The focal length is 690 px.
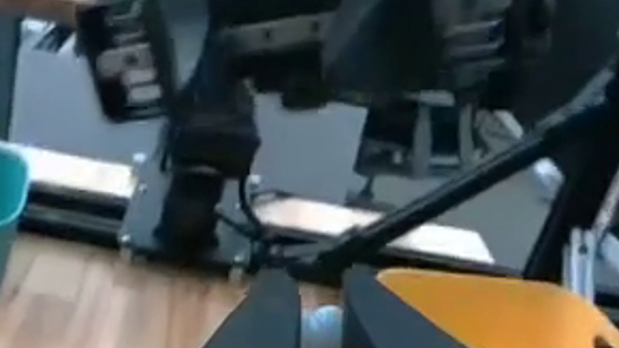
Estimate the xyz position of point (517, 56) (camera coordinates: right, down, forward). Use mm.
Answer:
(83, -47, 286)

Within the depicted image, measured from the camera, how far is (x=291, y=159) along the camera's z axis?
171.7 centimetres

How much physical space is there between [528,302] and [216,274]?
286 millimetres

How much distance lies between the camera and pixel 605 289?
773mm

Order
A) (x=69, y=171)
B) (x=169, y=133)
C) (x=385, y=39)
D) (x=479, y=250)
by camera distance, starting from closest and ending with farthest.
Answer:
(x=385, y=39)
(x=169, y=133)
(x=69, y=171)
(x=479, y=250)

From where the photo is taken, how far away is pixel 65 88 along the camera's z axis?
1.584 meters

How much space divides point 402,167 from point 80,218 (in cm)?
163.8

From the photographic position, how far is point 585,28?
3.441 m

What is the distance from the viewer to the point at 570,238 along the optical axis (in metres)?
0.688

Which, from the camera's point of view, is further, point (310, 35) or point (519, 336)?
point (519, 336)

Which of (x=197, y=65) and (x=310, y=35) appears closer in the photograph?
(x=197, y=65)

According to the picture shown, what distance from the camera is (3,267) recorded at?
54.4 centimetres

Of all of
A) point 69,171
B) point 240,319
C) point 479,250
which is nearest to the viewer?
point 240,319

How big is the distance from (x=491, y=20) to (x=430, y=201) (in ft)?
1.311

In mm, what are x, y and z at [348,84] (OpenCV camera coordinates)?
(12, -29, 225)

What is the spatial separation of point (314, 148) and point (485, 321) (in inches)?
44.36

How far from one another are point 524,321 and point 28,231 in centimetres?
46.9

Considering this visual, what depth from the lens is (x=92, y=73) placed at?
303mm

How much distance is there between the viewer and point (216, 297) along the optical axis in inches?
24.85

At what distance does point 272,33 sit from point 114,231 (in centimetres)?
42.1

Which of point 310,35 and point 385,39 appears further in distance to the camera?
point 310,35

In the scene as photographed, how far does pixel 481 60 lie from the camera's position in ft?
0.941

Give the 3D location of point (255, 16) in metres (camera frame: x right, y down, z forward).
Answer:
(-0.024, -0.067, 0.295)
